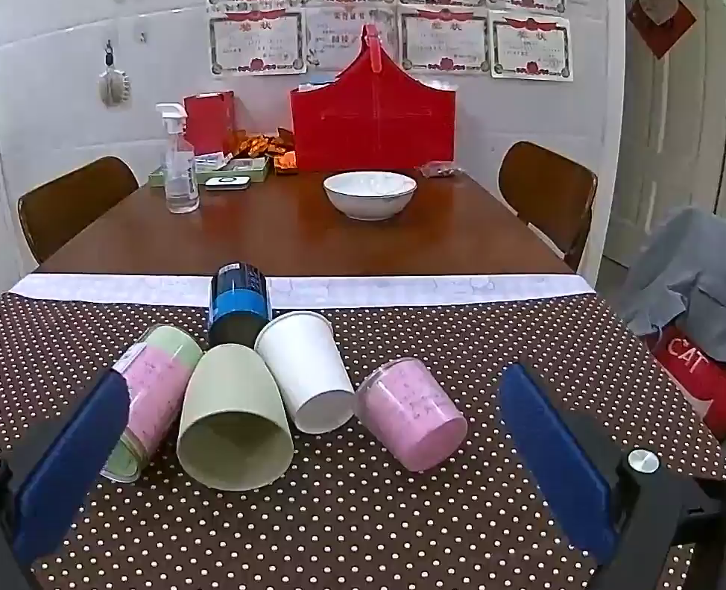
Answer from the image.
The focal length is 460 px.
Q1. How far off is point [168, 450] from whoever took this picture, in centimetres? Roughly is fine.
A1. 33cm

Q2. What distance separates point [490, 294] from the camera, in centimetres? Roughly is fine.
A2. 56cm

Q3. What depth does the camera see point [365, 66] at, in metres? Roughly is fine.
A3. 0.99m

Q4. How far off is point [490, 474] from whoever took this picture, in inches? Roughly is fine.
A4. 13in

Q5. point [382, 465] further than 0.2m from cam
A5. yes

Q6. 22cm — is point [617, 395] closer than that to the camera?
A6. no

